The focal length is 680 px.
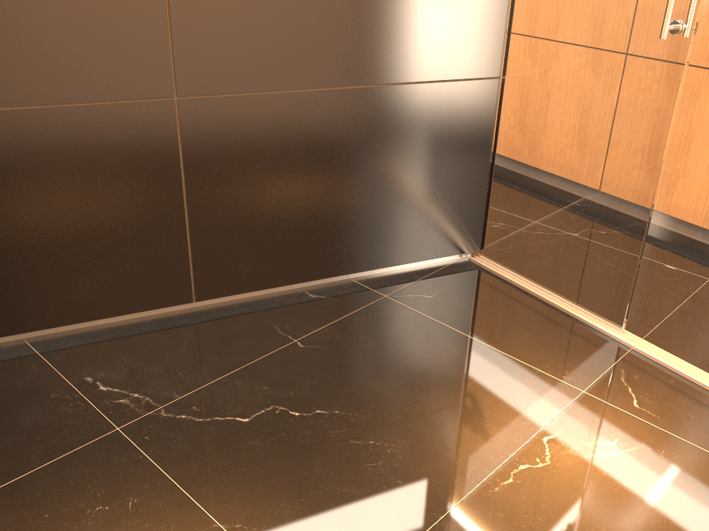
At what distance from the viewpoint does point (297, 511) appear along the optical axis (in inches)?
77.7

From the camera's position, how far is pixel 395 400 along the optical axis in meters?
2.44

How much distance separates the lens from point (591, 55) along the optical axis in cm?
267

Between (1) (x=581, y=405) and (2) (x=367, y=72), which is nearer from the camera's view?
(1) (x=581, y=405)

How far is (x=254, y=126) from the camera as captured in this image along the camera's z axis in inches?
107

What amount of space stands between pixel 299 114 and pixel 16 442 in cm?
157

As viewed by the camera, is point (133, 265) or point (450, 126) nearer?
point (133, 265)

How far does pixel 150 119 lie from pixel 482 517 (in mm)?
1801

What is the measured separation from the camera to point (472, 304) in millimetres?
3094

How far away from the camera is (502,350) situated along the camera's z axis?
2.76 m

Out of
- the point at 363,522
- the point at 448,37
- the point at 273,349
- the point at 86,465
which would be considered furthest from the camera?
the point at 448,37

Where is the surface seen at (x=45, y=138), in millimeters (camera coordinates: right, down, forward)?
(-1091, -450, 2418)

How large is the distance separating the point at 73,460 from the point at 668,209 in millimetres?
3326

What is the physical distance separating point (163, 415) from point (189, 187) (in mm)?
905

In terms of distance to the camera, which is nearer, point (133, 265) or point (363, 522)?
point (363, 522)

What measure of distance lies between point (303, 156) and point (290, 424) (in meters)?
1.14

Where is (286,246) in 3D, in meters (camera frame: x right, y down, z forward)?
(-0.30, -0.08, 3.01)

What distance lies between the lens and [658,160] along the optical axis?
99.8 inches

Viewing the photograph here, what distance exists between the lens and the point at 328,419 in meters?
2.34

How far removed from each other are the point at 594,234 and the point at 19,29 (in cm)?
230

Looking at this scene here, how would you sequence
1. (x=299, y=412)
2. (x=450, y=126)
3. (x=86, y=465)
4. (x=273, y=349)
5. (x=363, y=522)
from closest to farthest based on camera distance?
(x=363, y=522)
(x=86, y=465)
(x=299, y=412)
(x=273, y=349)
(x=450, y=126)

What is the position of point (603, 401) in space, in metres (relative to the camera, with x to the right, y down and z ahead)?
(0.92, 0.50, 2.47)

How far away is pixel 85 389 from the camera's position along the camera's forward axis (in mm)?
2462
